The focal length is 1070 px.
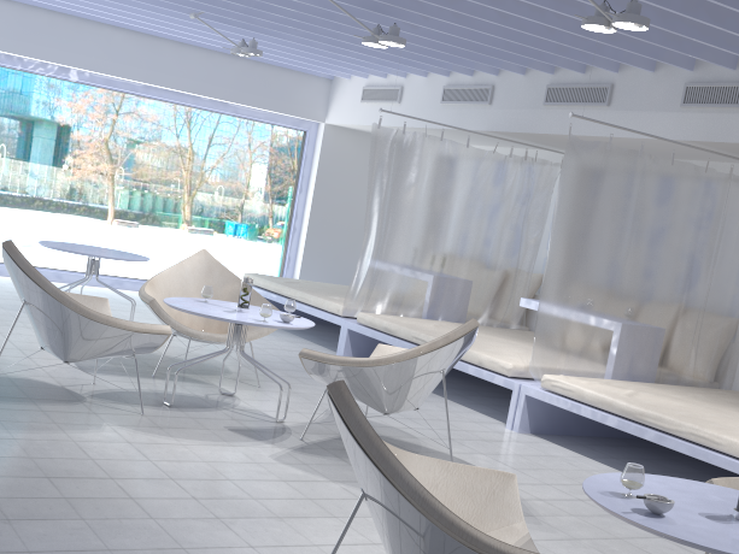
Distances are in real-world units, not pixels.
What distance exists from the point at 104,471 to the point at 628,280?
3942 millimetres

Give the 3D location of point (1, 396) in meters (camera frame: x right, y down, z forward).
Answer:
(-1.78, 0.58, 5.17)

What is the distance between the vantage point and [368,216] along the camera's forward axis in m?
8.51

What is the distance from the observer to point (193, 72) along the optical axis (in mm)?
10476

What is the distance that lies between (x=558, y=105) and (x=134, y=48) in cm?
424

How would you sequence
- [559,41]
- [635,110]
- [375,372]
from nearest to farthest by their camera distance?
1. [375,372]
2. [559,41]
3. [635,110]

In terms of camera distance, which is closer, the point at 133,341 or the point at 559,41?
the point at 133,341

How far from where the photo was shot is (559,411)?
672 cm

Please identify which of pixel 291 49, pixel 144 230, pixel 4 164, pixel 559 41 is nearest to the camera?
pixel 559 41

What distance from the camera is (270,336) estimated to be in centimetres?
901

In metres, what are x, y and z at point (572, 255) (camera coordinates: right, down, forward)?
(1.26, -0.13, 6.66)

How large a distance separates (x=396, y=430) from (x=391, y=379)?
93 centimetres

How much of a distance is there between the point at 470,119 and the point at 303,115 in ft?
8.46

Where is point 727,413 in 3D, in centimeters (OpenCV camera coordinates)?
(205, 78, 608)

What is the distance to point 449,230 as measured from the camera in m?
8.81

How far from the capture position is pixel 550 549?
4.19m

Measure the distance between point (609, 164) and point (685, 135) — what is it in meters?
0.71

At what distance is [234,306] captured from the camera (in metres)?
5.99

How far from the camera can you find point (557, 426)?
6735 millimetres

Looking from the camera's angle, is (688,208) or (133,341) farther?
(688,208)

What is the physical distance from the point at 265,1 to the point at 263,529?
4495mm

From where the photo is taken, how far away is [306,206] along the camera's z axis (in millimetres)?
11417

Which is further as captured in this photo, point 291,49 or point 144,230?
point 144,230
